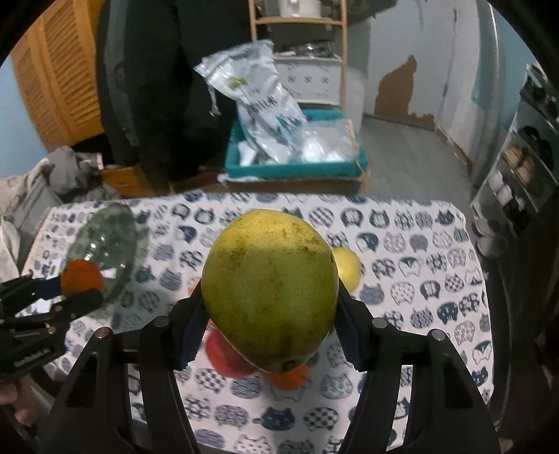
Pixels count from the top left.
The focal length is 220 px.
Determine the distance from the spot at pixel (413, 313) to the spot at pixel (291, 297). I need it in millimeters. About 294 millimeters, straight-line.
Work out how far the spot at pixel (179, 276) is from the camera's viewpoint. I need it in millimeters. Close to 311 millimeters.
distance from camera to the spot at pixel (291, 297)? I need it in millimeters. Its depth is about 72 millimeters.
If I drew a straight line from the spot at pixel (179, 127) to the spot at pixel (115, 227), how long would it be? I need it in millimeters. About 379 millimeters apart.
Say the depth of the spot at pixel (179, 127). I need it in millimeters. I'd estimate 596 millimeters.
